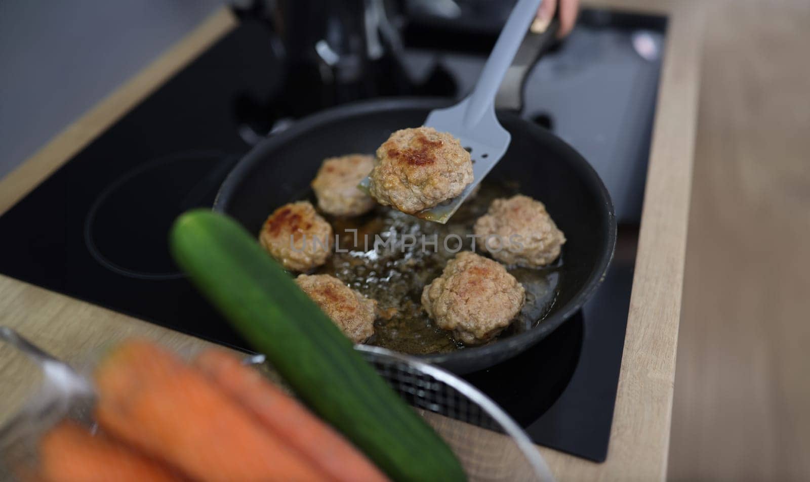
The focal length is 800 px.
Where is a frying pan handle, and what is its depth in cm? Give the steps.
Position in the image: (525, 66)
Edge pixels: (500, 108), (558, 7)
Size in the image = sqrt((558 - 500)**2 + (108 - 7)**2) = 116 px
Physical size ~ 9.2 cm
Depth = focal length * physical size / size in the image = 800 * 9.2 / 116 = 63.4 cm
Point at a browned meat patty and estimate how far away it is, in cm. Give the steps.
Position in the image: (473, 298)
Edge pixels: (422, 298), (524, 298)
Size in the image = 524 - 422 = 102 px
Physical size ~ 6.6 cm
Depth = focal length * physical size / size in the image = 800 * 6.6 / 102 = 51.8 cm
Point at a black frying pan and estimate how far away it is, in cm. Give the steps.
Position in the image: (518, 163)
Edge pixels: (256, 147), (612, 244)
Size in the image = sqrt((612 - 256)**2 + (244 - 147)**2) = 369 px
Physical size ~ 27.3 cm
Depth = focal length * physical size / size in the image = 800 * 27.3 / 369 = 59.2 cm
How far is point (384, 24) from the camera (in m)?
0.749
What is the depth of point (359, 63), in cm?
75.7
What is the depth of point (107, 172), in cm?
67.6
